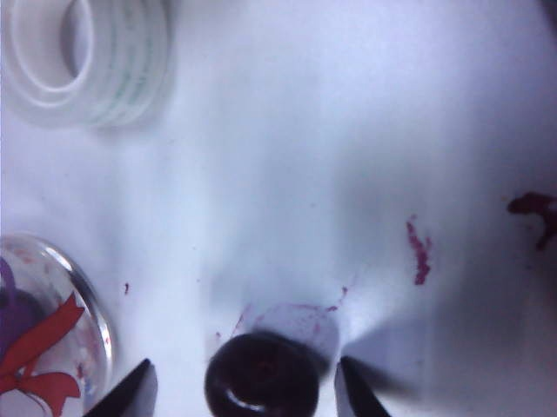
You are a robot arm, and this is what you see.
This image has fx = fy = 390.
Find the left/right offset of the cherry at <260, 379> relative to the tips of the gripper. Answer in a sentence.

Taken left-right from the claw, the cherry at <260, 379> is located 0.004 metres to the right.

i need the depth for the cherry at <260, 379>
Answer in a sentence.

From the lens, the cherry at <260, 379> is about 0.093 metres away.

